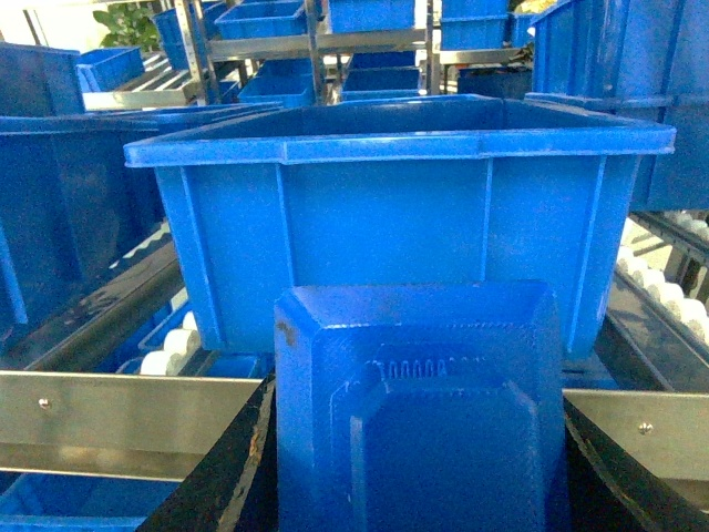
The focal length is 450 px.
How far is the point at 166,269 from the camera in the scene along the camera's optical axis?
550 mm

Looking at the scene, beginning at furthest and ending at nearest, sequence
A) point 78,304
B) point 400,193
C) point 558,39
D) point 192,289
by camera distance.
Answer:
point 558,39 > point 78,304 > point 192,289 > point 400,193

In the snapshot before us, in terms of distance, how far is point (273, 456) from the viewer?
0.233 ft

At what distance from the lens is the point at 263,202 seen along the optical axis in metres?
0.31

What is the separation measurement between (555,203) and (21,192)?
0.45 metres

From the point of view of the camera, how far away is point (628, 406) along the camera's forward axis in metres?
0.27

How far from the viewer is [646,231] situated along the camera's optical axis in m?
0.73

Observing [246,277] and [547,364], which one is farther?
[246,277]

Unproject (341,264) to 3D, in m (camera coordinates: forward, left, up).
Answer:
(0.327, 0.016, 0.008)

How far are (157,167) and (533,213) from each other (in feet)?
0.85

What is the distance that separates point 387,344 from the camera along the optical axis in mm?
66

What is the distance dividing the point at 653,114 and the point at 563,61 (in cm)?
21.3

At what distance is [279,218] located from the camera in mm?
316

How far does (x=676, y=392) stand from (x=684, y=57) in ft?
1.90

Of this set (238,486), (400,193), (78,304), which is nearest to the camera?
(238,486)

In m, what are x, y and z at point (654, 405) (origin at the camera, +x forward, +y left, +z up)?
(0.267, -0.176, -0.079)

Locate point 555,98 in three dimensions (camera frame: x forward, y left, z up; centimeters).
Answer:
(77.9, -33.7, 31.1)

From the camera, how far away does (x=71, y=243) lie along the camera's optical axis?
1.542ft

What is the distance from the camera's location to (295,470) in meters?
0.07

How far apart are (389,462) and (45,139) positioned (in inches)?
19.85

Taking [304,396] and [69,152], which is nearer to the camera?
[304,396]

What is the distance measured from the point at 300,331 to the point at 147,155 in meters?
0.29

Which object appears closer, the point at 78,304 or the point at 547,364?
the point at 547,364
